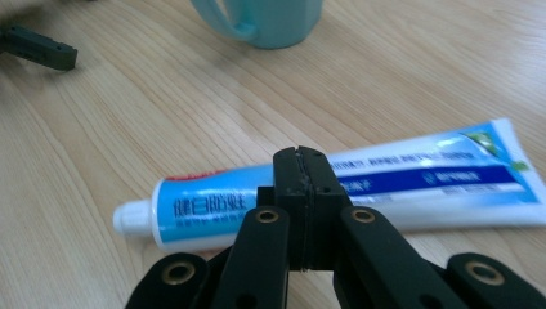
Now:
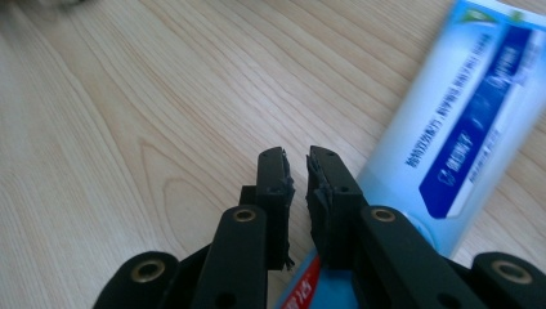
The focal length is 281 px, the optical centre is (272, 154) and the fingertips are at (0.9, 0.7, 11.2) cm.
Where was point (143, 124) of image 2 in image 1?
[123, 189]
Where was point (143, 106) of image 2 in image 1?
[124, 171]
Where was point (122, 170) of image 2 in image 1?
[103, 233]
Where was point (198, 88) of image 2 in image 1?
[174, 155]
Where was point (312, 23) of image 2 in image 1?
[273, 98]
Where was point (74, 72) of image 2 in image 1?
[58, 138]
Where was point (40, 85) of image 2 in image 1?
[24, 150]
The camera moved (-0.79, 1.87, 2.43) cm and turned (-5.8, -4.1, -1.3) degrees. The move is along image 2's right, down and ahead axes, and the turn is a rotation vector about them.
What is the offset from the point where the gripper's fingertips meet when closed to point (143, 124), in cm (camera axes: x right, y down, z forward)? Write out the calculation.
Match in image 1: (123, 189)
Lens distortion: small
Corrected for the turn = (123, 189) rotated by (5.8, 4.1, 1.3) degrees = (148, 157)
Parallax in y = 157 − 124 = 33 px
Pixels from centre = 157 − 154 = 3 px
Depth = (focal length × move down − pixels from centre × move ahead) / parallax = (281 × 1.87 − 3 × 2.43) / 33 = (525.47 − 7.29) / 33 = 518.18 / 33 = 15.7 cm
Right of the camera = (x − centre x) × depth / focal length = (143 − 272) × 15.7 / 281 = -7.2 cm
Down from the camera = (y − centre y) × depth / focal length = (124 − 154) × 15.7 / 281 = -1.7 cm
From the fingertips = (right, down, depth) − fingertips = (-7.2, -1.7, 15.7) − (0.9, 0.7, 11.2) = (-8.1, -2.4, 4.5) cm
Between the fingers? no
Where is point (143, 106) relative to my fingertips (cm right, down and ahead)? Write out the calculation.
Match in image 1: (124, 171)
Lens distortion: small
Corrected for the turn = (124, 171) rotated by (5.8, 4.1, 1.3) degrees = (149, 139)
Parallax in y = 139 − 106 = 33 px
Pixels from centre = 139 − 154 = -15 px
Depth = (focal length × move down − pixels from centre × move ahead) / parallax = (281 × 1.87 − (-15) × 2.43) / 33 = (525.47 − (-36.45)) / 33 = 561.92 / 33 = 17.0 cm
Right of the camera = (x − centre x) × depth / focal length = (143 − 272) × 17.0 / 281 = -7.8 cm
Down from the camera = (y − centre y) × depth / focal length = (106 − 154) × 17.0 / 281 = -2.9 cm
From the fingertips = (right, down, depth) − fingertips = (-7.8, -2.9, 17.0) − (0.9, 0.7, 11.2) = (-8.7, -3.6, 5.8) cm
Between the fingers? no
